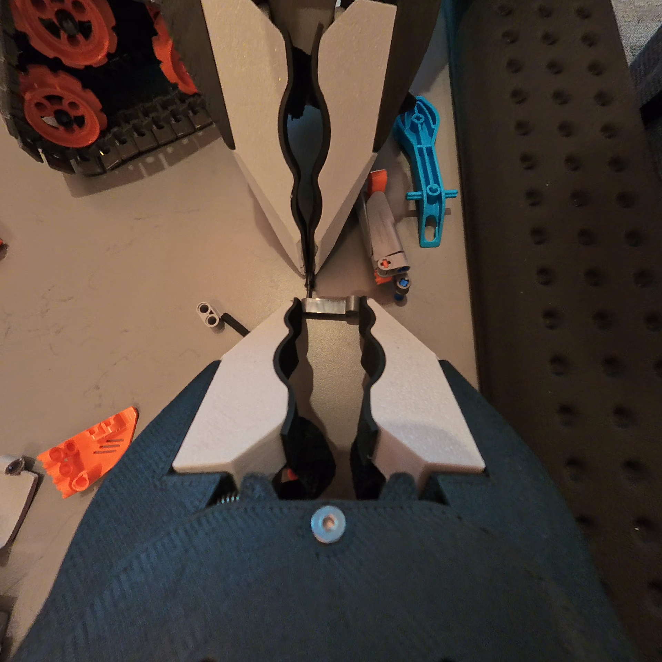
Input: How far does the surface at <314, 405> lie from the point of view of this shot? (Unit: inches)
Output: I'd estimate 5.7 in.
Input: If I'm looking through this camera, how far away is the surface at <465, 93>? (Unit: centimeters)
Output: 16.8 cm from the camera.
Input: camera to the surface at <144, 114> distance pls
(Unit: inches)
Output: I'd say 6.9 in.
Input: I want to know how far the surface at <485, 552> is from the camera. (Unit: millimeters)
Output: 46 mm from the camera.
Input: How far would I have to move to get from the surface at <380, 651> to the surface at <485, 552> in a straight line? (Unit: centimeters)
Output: I get 2.2 cm.
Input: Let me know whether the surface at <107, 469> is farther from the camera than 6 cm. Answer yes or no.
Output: yes
